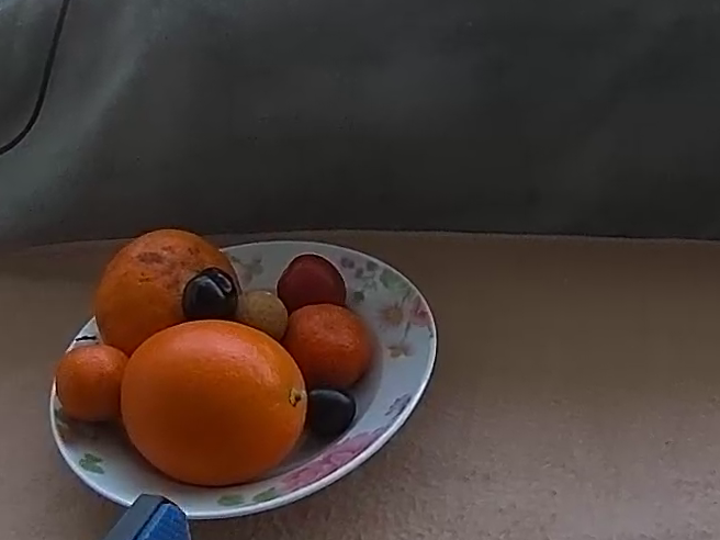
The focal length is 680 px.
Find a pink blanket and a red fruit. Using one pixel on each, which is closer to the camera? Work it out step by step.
Pink blanket: pixel (670, 457), depth ≈ 27.2 cm
Red fruit: pixel (310, 281), depth ≈ 31.6 cm
Compare the depths: 27.2 < 31.6
Closer: pink blanket
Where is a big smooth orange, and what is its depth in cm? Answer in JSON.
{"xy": [212, 401], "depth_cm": 22.8}
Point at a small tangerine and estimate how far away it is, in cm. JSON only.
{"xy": [90, 380], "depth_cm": 24.6}
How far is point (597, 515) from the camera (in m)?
0.250
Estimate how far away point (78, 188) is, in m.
0.355
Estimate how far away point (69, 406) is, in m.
0.246
